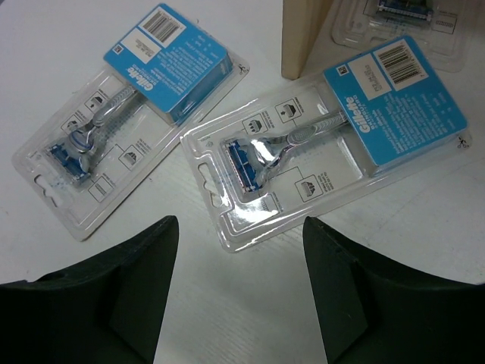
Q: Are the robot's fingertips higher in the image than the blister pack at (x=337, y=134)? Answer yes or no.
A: no
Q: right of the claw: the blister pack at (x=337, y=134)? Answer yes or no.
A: yes
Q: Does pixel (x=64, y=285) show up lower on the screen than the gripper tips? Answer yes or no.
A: yes
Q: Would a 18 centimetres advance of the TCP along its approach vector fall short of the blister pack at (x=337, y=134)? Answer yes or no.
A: no
